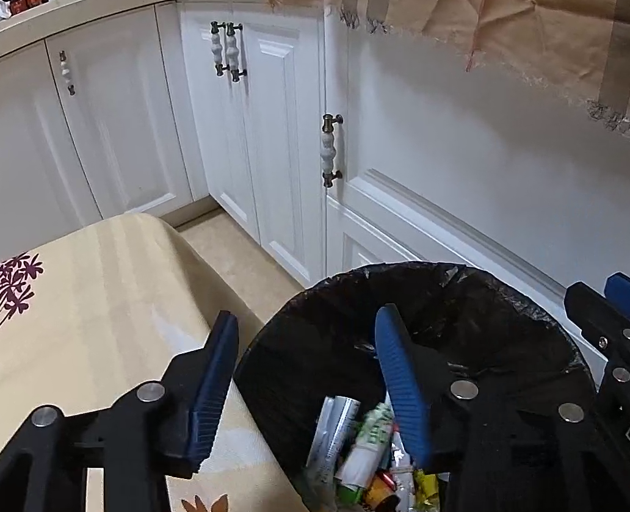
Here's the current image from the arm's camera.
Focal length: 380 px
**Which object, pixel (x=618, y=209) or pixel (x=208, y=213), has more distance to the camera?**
Pixel (x=208, y=213)

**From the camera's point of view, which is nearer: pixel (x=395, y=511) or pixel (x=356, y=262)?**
Pixel (x=395, y=511)

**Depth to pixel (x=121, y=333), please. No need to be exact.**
Roughly 7 inches

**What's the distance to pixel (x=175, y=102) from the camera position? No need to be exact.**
Roughly 36 inches

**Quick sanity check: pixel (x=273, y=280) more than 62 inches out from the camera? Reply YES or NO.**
NO

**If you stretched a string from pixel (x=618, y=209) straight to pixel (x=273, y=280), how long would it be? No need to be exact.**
Roughly 33 inches

